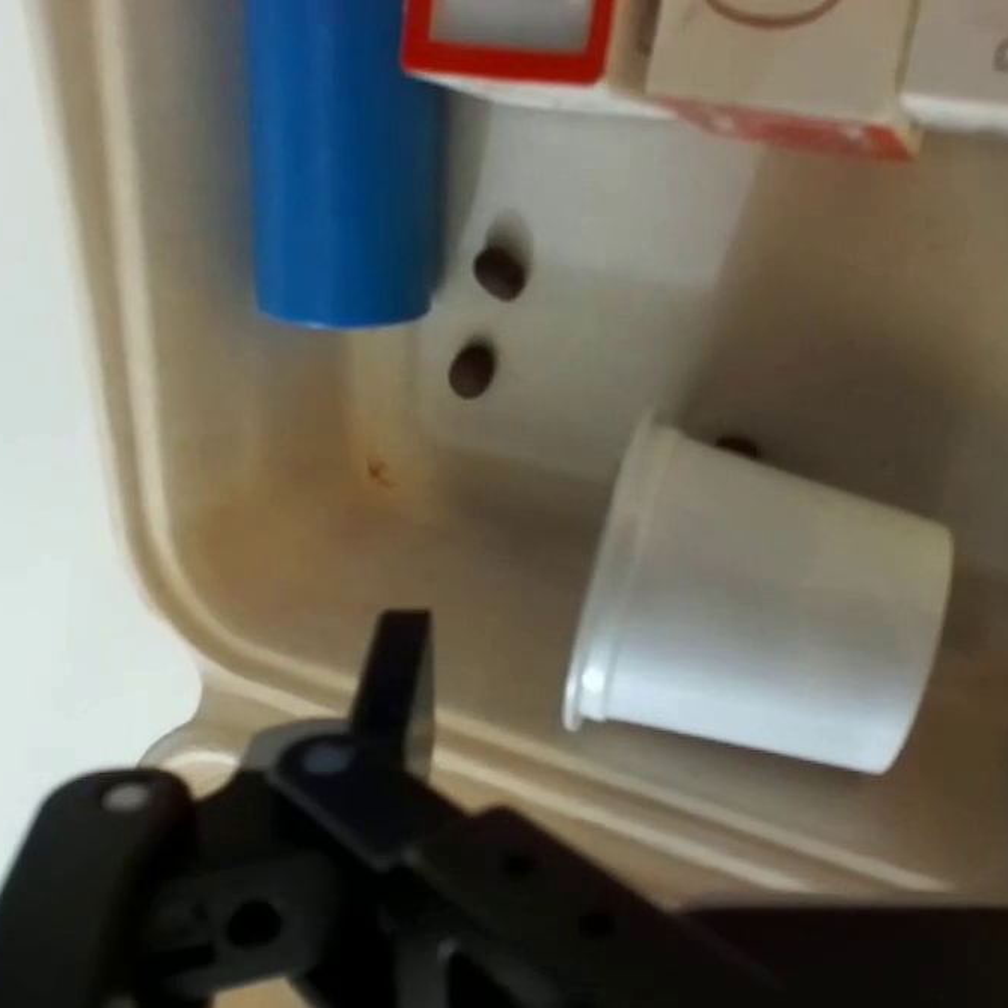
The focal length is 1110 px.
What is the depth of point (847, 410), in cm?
17.0
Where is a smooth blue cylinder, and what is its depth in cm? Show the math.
Pixel: (345, 118)
Endpoints: (250, 166), (441, 160)
Apparent size = √((441 - 250)² + (166 - 160)²) = 191 px
True size ≈ 3.0 cm
Depth = focal length · true size / apparent size = 1110 · 3.0 / 191 = 17.4 cm
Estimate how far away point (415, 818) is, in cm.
10.2
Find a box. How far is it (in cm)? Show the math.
Pixel: (773, 70)
Endpoints: (648, 79), (898, 79)
Apparent size = 898 - 648 = 250 px
True size ≈ 2.9 cm
Depth = focal length · true size / apparent size = 1110 · 2.9 / 250 = 12.9 cm
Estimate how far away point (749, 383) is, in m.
0.175
